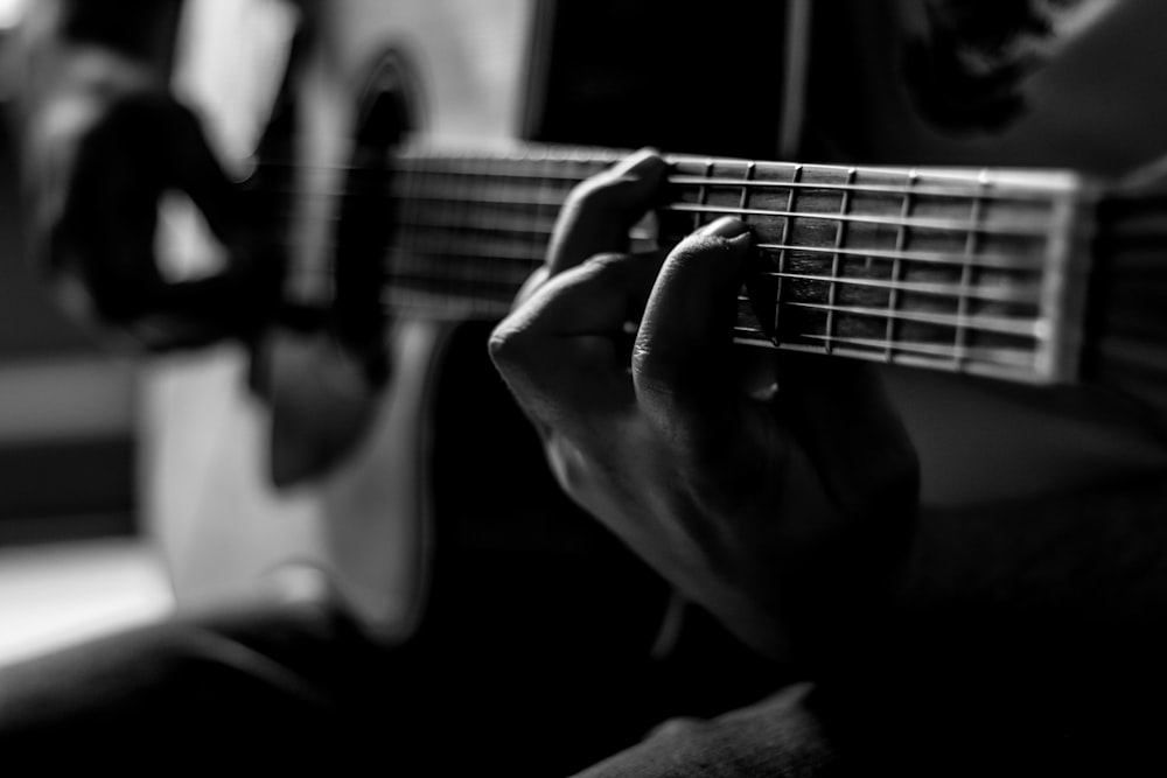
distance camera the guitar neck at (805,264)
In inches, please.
18.0 in, roughly.
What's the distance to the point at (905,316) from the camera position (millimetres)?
The depth is 435 mm.
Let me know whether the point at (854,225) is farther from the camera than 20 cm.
Yes.
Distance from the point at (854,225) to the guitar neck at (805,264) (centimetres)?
About 1.8 cm.
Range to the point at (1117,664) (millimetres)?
The camera is 497 mm from the point at (1117,664).
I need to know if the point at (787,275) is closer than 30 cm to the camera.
No.
